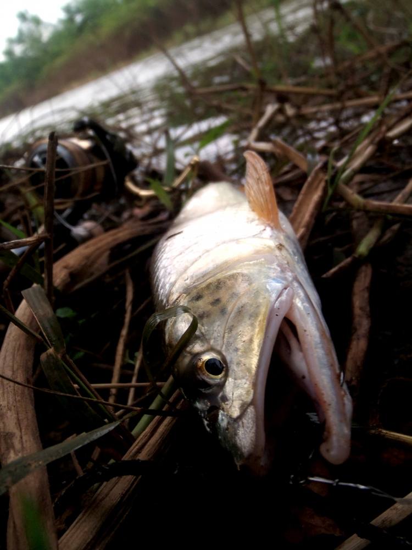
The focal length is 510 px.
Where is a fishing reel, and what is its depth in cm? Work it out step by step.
Pixel: (83, 176)
Endpoints: (57, 243), (99, 124)
Size in pixels = sqrt((99 - 57)^2 + (243 - 124)^2) = 126 px
Actual size: about 12.1 cm
Distance from the camera = focal length * actual size / size in pixels = 510 * 12.1 / 126 = 49.0 cm
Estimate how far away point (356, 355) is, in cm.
29.6
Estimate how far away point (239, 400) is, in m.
0.238
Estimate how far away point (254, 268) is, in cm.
29.5
